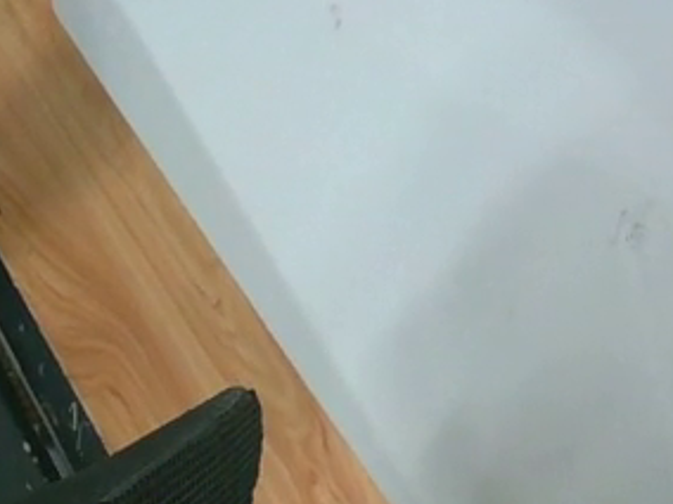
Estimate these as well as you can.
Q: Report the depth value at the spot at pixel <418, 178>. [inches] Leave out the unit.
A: 7.0
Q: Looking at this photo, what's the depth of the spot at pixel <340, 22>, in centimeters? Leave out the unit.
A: 20.1
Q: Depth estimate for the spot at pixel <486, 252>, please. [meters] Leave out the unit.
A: 0.164
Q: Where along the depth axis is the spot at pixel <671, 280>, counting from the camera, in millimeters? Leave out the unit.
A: 137
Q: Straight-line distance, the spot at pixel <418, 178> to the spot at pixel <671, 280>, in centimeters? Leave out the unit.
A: 5.5
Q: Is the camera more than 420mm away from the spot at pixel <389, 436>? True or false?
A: false
